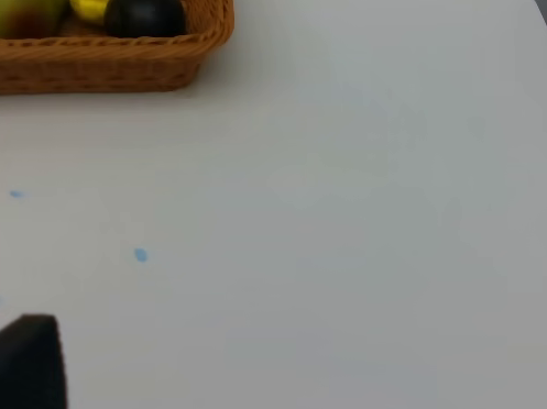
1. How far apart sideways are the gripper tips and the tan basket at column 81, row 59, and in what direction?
156 millimeters to the left
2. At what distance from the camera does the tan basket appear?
478 millimeters
